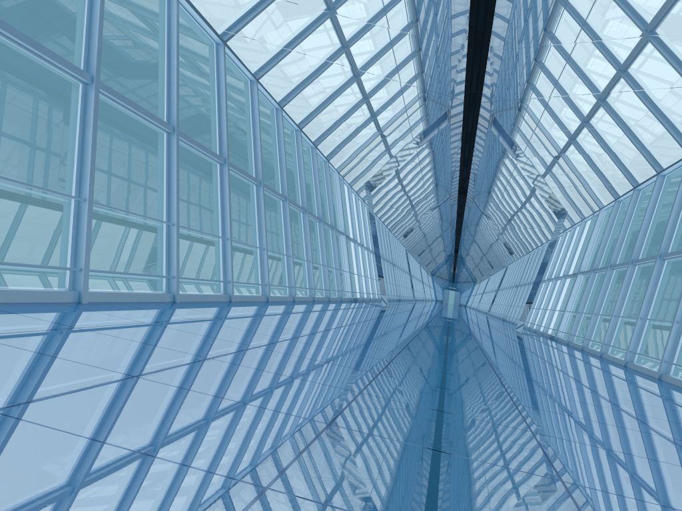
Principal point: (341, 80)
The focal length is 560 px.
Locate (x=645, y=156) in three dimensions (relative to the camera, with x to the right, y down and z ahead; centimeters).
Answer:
(664, 166, 1232)

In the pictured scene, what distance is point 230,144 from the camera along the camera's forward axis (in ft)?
111

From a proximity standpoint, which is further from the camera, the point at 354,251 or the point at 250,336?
the point at 354,251

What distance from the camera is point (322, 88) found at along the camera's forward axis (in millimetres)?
11251

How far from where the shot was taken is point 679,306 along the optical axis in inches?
378

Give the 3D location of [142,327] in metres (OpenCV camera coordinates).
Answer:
(-1.58, 1.98, 4.51)

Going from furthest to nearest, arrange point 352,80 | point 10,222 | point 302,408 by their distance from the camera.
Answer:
point 10,222 → point 352,80 → point 302,408

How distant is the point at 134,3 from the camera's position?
45.9m

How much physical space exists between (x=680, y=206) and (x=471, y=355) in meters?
7.27

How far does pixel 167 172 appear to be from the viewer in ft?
25.7

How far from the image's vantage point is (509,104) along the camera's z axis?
351 inches

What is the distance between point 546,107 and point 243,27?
5141 mm

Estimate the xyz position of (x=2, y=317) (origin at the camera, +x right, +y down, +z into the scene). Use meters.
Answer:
(-2.28, 1.60, 3.80)

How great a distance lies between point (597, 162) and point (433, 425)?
1118 cm

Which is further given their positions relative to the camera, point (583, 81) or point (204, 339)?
point (583, 81)

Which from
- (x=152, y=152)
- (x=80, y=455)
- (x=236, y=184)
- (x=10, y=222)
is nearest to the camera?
(x=80, y=455)

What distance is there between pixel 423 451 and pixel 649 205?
13.7 m

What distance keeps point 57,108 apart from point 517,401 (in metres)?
45.0

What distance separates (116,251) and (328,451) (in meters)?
36.2

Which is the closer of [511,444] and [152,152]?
[511,444]

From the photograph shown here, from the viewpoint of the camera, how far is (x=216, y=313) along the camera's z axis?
22.0 feet

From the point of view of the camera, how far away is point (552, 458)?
2.72 meters

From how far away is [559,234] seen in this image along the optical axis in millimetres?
20068
